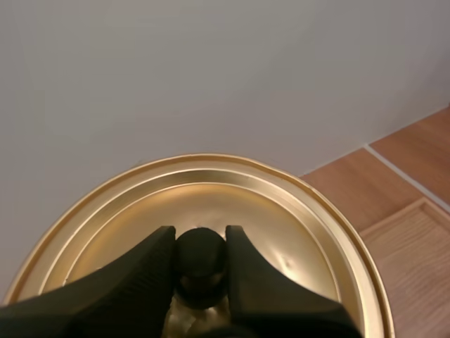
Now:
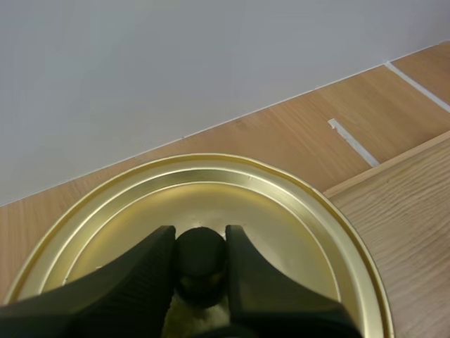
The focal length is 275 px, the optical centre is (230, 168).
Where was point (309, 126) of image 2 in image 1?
hidden
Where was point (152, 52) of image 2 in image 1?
hidden
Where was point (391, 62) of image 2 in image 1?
[369, 144]
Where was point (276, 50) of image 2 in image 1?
[272, 157]
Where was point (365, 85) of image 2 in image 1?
[348, 166]
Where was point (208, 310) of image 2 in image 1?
moved
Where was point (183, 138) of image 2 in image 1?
hidden
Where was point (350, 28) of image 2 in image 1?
[326, 134]
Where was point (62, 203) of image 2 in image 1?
hidden
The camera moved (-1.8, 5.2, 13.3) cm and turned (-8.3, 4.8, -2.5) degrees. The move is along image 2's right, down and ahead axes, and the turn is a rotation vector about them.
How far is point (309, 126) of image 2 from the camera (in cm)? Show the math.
Match in image 1: hidden, so can't triangulate
Estimated depth ≈ 35.9 cm
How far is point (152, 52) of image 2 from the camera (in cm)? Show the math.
Match in image 1: hidden, so can't triangulate
Estimated depth ≈ 23.5 cm
